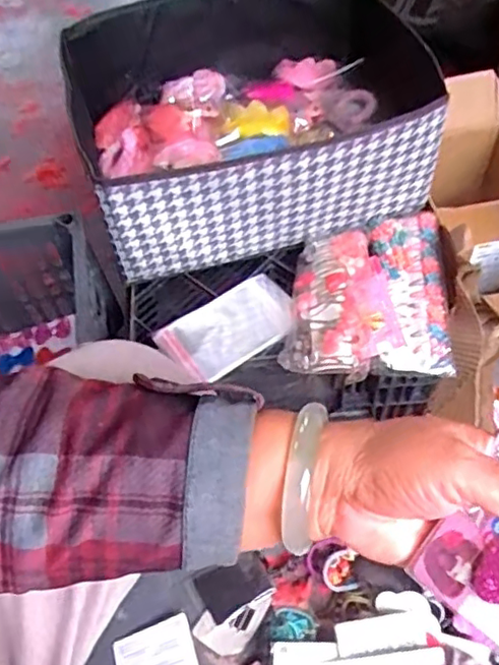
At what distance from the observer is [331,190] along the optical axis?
72.0 centimetres

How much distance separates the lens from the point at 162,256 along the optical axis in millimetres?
757

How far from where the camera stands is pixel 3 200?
126.7 centimetres

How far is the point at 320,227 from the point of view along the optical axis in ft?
2.60

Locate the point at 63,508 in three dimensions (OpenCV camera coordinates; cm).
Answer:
(-8.8, 8.4, 29.4)

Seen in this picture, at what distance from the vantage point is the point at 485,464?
261mm

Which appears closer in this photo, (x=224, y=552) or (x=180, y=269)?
(x=224, y=552)

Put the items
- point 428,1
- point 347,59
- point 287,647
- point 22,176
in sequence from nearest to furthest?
1. point 287,647
2. point 347,59
3. point 428,1
4. point 22,176

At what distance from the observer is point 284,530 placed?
304mm

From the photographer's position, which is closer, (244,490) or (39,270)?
(244,490)

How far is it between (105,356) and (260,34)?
0.62 meters

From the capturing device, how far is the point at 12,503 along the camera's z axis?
0.29m

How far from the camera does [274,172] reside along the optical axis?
661mm

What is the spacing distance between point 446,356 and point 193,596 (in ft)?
1.40

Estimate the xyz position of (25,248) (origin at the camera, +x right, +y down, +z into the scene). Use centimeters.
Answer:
(-28.2, -10.6, 79.4)

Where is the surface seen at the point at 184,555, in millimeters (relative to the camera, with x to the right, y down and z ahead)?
(-33, 112, 307)

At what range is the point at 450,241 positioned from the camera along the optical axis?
2.404 feet

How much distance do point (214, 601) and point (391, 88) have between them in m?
0.70

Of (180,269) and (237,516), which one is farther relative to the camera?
(180,269)

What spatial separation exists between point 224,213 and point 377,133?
0.19m

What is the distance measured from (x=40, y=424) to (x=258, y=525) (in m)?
0.12

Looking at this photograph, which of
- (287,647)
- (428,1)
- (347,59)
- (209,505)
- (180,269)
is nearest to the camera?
(209,505)

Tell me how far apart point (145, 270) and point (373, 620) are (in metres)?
0.49
